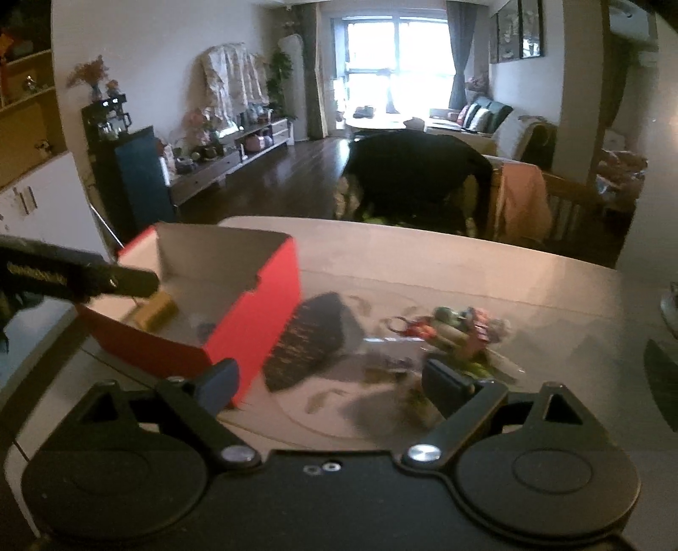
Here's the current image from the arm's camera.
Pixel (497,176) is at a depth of 95.5 centimeters.
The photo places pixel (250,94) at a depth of 332.2 centimeters.
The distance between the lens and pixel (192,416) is 6.9 centimeters.
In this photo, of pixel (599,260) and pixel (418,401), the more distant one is pixel (599,260).
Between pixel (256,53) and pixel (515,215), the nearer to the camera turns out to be pixel (515,215).
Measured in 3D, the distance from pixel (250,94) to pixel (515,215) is 362.0 centimeters.
